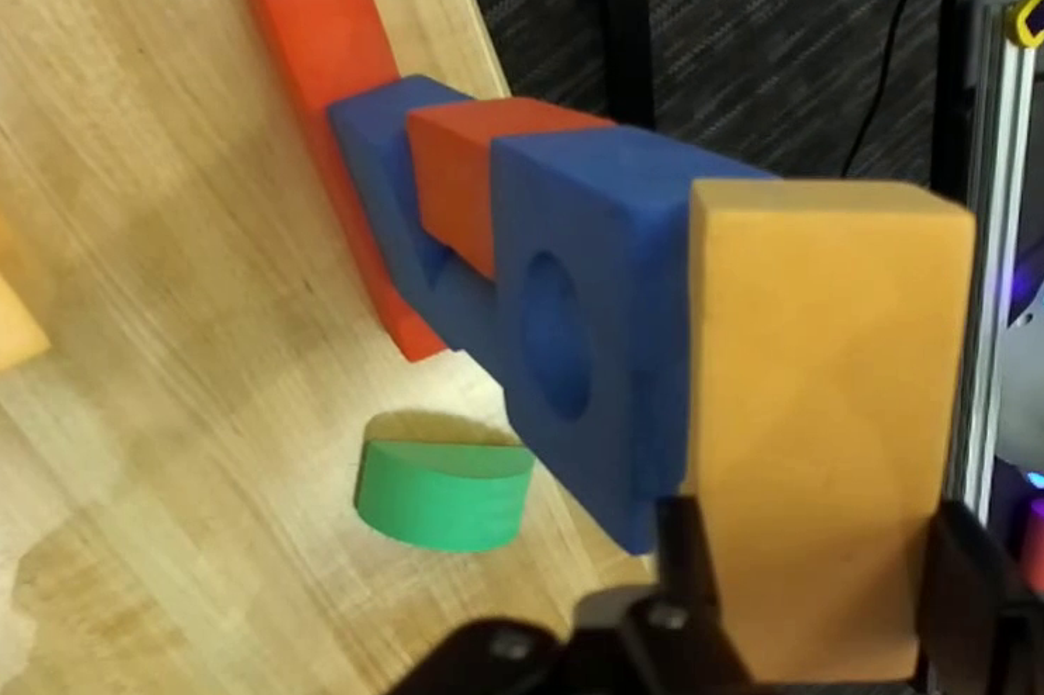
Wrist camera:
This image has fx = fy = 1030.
To pick up the green half-round at pixel (448, 500), how wide is it across? (in centimetres) Round it. Leave out the unit.

5

Which is farther away in this picture, the holed blue block at pixel (626, 314) or the orange arch block at pixel (830, 393)?

holed blue block

Find the distance between the holed blue block at pixel (626, 314) and the green half-round at pixel (448, 500). (in centimetres) Round it. Leave out the unit.

28

